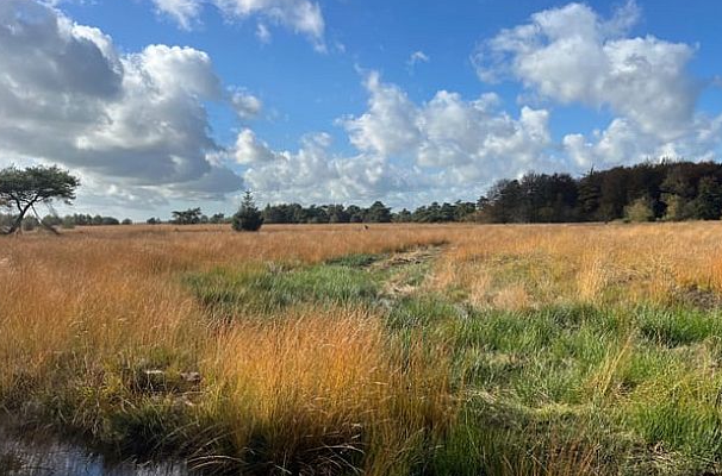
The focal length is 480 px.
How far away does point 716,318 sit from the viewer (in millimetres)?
6364

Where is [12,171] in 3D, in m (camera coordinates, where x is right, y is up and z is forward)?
(-25.43, 4.81, 34.14)

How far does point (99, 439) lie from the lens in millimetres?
4071

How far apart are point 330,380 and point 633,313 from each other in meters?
4.96

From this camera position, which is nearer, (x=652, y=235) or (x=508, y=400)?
(x=508, y=400)

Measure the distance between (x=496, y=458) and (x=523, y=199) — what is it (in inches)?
2998

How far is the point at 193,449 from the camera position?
3.78 metres

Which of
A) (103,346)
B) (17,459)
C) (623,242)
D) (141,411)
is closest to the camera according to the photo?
(17,459)

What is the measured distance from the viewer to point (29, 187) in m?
33.9

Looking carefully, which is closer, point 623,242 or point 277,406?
point 277,406

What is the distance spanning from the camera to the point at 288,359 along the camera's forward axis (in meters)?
4.09

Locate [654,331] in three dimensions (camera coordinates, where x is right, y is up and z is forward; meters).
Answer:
(3.73, -1.19, 6.31)

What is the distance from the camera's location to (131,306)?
21.5ft

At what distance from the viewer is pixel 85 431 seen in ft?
13.7

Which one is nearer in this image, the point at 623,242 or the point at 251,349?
the point at 251,349

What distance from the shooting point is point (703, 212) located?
55856mm

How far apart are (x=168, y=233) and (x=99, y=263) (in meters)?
24.9

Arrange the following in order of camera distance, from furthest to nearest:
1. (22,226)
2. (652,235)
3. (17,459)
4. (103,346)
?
(22,226)
(652,235)
(103,346)
(17,459)

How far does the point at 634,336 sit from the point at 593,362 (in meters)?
1.19

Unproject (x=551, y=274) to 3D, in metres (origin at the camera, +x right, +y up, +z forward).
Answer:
(4.15, -0.79, 10.76)

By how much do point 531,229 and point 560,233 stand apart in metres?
10.9

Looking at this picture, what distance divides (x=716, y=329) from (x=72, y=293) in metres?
8.49

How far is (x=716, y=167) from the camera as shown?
76645 millimetres
